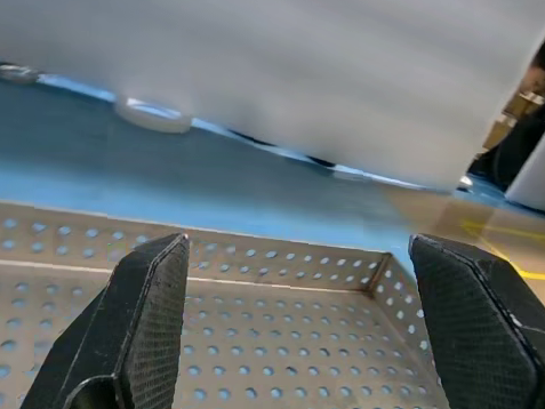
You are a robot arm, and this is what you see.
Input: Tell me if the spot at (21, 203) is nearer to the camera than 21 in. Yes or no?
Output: yes
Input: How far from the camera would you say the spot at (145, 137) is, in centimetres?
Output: 50.5 cm
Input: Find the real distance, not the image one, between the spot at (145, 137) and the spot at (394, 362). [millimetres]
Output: 352 mm
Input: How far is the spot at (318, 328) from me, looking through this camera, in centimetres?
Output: 31.2 cm
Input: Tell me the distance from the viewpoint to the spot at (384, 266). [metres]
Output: 0.376 m
